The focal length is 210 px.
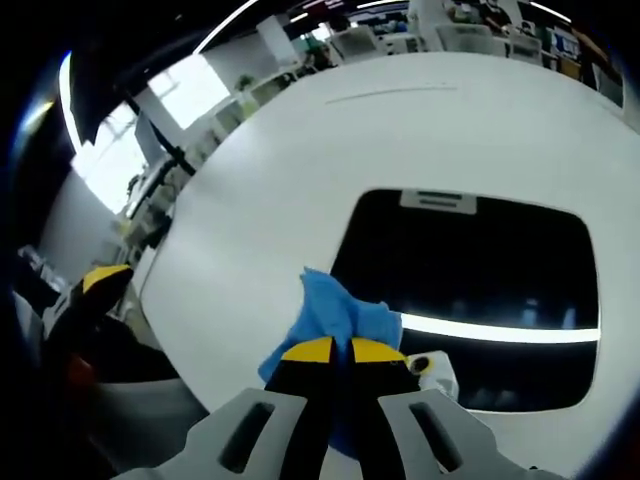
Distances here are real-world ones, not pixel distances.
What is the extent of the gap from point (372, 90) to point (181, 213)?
533 mm

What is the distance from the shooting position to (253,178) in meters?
0.324

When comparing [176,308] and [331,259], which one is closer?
[331,259]

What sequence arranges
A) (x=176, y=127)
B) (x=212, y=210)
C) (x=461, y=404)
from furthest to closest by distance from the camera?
(x=176, y=127) → (x=212, y=210) → (x=461, y=404)

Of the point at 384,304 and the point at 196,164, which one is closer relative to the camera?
the point at 384,304

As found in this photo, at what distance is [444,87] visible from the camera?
28.7 cm

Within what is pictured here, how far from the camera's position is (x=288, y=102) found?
0.583 m

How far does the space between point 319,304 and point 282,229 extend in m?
0.121

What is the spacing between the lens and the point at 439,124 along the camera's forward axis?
0.223 m

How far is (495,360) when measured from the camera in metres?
0.083

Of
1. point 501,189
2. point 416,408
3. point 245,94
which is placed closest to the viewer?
point 416,408

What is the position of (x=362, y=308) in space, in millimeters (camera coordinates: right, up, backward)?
(18, -36, -116)

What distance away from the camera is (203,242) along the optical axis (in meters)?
0.286

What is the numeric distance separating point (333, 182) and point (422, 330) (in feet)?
0.585

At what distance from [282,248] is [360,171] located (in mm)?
119

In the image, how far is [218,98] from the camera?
335.2 cm

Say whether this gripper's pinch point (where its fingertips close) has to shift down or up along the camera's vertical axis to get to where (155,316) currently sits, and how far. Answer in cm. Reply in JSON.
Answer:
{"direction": "down", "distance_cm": 6.6}

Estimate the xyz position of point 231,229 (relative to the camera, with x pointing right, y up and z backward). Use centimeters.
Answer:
(-13.6, 2.1, -26.6)

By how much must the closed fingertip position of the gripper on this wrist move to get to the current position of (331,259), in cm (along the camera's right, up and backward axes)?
(-1.1, 4.3, -4.9)

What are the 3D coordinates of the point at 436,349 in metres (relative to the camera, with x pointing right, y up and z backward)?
(0.063, -0.063, -0.104)

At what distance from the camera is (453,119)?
0.220 meters

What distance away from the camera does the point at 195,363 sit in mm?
170

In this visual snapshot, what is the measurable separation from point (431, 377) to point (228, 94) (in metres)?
5.389

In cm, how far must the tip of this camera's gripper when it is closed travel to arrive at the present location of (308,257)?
8.1

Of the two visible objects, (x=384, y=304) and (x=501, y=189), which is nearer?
(x=384, y=304)

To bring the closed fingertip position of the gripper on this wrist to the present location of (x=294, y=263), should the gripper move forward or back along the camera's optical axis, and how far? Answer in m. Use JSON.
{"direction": "forward", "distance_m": 0.062}
